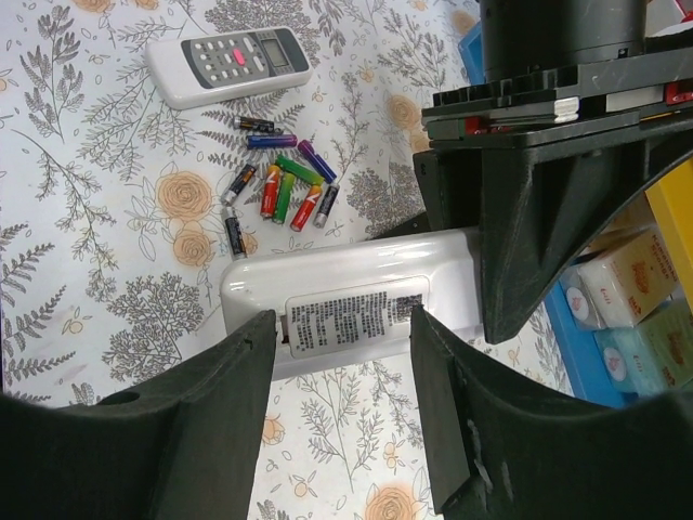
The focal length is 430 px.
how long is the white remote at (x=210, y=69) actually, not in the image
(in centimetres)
13.2 cm
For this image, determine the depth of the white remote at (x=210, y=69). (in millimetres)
336 mm
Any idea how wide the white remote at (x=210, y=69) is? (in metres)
0.054 m
